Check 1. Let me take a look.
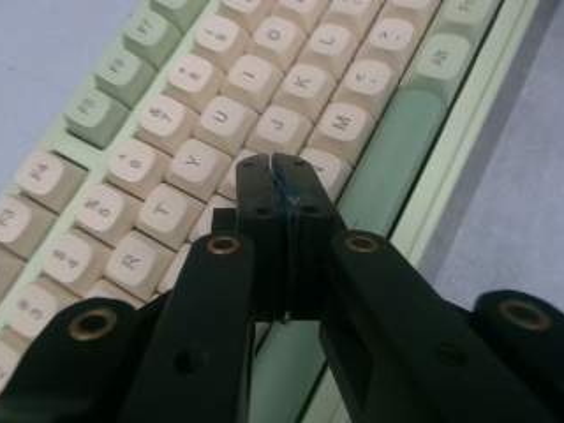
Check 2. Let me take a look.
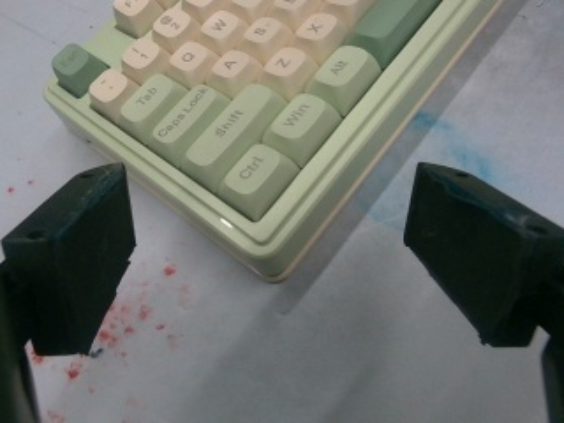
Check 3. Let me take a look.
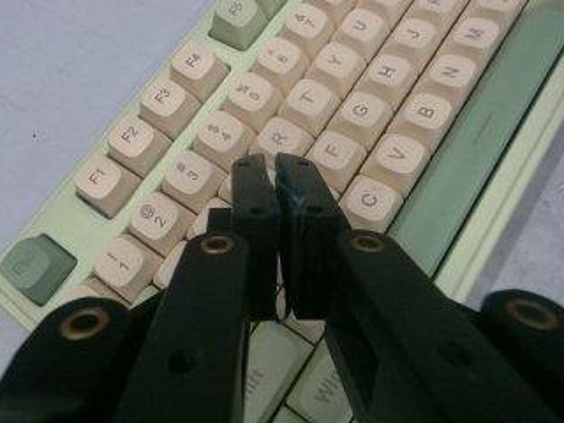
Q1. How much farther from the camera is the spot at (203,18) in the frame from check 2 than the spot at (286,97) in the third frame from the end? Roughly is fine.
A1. 27 millimetres

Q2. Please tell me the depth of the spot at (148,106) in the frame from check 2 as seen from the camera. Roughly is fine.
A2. about 140 millimetres

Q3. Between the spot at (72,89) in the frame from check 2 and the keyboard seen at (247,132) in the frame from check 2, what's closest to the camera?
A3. the keyboard seen at (247,132) in the frame from check 2

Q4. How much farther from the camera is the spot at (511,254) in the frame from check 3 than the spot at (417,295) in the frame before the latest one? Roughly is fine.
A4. 21 millimetres

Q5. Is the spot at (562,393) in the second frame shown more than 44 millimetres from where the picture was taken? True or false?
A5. true

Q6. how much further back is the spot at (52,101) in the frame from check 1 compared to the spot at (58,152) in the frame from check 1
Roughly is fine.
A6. about 49 millimetres

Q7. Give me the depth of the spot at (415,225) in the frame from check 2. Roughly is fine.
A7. about 102 millimetres

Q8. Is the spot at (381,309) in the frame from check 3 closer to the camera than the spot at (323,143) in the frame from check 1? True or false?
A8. true

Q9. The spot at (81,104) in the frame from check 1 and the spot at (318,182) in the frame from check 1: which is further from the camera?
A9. the spot at (81,104) in the frame from check 1

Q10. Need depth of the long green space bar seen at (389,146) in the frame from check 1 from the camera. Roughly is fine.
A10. about 122 millimetres

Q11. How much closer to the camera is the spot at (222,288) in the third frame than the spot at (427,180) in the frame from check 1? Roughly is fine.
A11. 59 millimetres

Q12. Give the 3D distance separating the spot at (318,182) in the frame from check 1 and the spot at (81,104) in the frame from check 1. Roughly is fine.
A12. about 93 millimetres

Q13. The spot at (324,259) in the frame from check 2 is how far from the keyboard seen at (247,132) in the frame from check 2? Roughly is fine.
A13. about 50 millimetres

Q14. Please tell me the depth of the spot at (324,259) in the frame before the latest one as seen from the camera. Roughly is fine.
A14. about 132 millimetres

